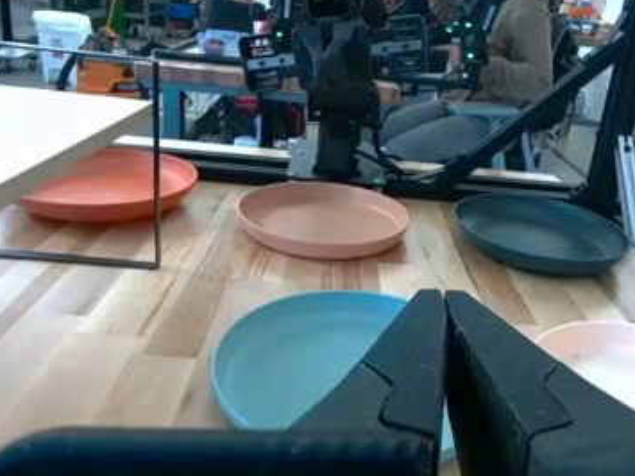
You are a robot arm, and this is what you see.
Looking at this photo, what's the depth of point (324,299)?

It's about 47.0 cm away.

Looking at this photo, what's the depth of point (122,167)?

It's about 72.0 cm away.

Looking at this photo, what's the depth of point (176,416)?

It's about 36.7 cm away.

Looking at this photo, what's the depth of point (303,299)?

It's about 46.5 cm away.

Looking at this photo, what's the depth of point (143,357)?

It's about 41.9 cm away.

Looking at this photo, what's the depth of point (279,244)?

It's about 57.8 cm away.

